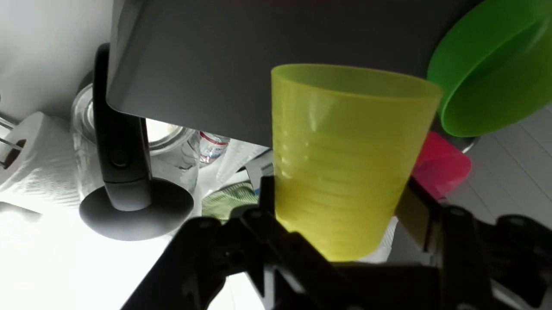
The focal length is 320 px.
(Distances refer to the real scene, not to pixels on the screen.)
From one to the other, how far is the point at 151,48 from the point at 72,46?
0.249m

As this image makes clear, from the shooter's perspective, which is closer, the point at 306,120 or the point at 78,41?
the point at 306,120

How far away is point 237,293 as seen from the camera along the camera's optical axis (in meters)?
0.739

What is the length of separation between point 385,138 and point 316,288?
5.9 centimetres

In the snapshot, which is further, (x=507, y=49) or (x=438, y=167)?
(x=438, y=167)

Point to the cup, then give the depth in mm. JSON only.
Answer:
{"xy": [345, 164], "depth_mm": 119}

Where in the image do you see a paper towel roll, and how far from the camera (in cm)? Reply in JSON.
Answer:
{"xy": [43, 155], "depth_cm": 37.7}

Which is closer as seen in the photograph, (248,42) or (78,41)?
(248,42)

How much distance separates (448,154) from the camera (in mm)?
296

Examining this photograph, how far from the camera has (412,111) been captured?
0.350ft

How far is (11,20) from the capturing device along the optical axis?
1.054ft

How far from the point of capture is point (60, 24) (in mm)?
339

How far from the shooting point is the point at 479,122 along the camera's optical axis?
0.913 feet

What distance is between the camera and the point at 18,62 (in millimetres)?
358

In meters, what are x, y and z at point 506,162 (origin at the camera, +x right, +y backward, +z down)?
(0.679, -0.941, 0.015)

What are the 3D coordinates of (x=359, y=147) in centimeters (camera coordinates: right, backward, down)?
(2.9, -11.3, -0.3)

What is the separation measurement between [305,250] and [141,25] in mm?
151

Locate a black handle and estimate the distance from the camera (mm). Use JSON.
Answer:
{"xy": [123, 141], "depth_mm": 280}

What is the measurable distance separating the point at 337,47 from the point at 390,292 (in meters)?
0.171

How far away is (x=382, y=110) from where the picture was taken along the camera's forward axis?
0.340 feet
